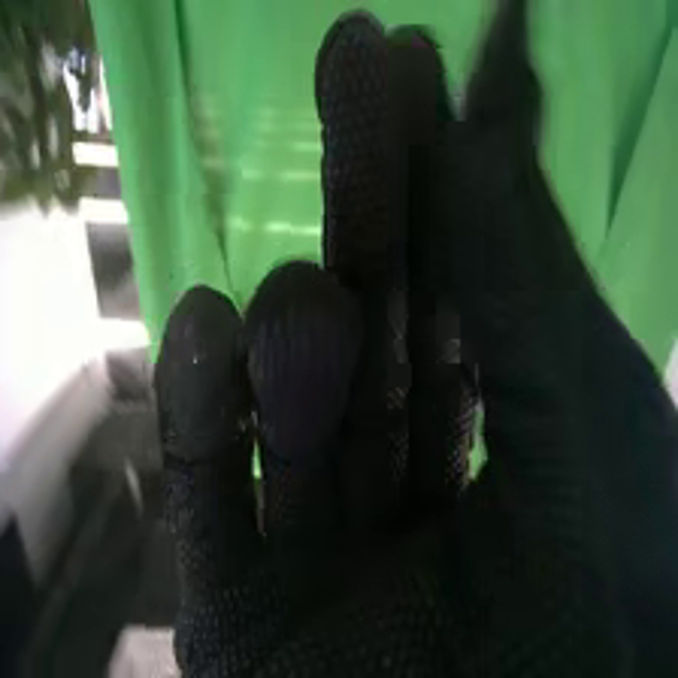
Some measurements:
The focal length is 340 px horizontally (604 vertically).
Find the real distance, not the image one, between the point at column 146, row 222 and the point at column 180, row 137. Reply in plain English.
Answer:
I'd say 20 cm.
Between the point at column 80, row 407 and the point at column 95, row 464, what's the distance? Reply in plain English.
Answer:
About 29 cm.
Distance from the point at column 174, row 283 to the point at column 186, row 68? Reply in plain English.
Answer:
~41 cm
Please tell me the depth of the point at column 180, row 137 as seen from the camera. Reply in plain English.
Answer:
It's about 107 cm away.
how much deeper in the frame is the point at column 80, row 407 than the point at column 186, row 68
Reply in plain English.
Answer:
Just about 172 cm.
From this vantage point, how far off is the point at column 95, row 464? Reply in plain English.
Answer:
It's roughly 272 cm from the lens.
